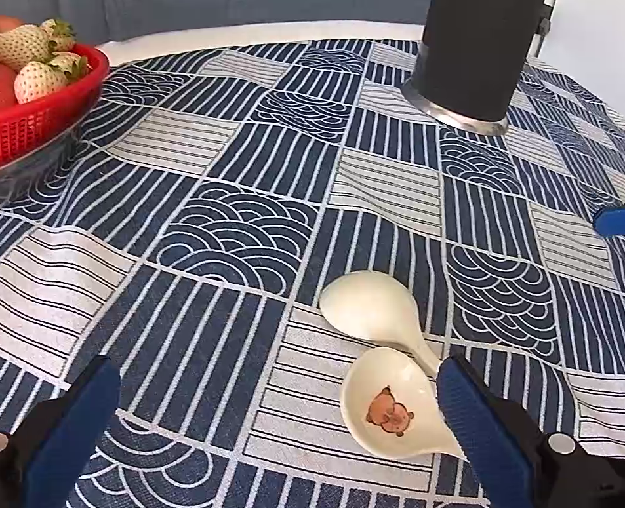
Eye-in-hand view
Question: How far off is the spot at x=58, y=231 from the spot at x=212, y=393 in millimetres?
Answer: 122 mm or so.

Question: Tell me: the spot at x=573, y=225 or the spot at x=58, y=231, which is nearer the camera?
Answer: It's the spot at x=58, y=231.

Question: Quick one: depth of the spot at x=44, y=287 in millimetres?
Answer: Maybe 158 mm.

Question: How far away from the viewer does the spot at x=317, y=187 sit in millimetres?
Answer: 242 mm or so.

Question: I'm trying to tell which is farther from the camera, the spot at x=212, y=393 or the spot at x=361, y=39.
Answer: The spot at x=361, y=39 lies farther out.

Question: How far does the spot at x=13, y=346 lie from the point of view of this shot in millimetres?
Answer: Around 135 mm.

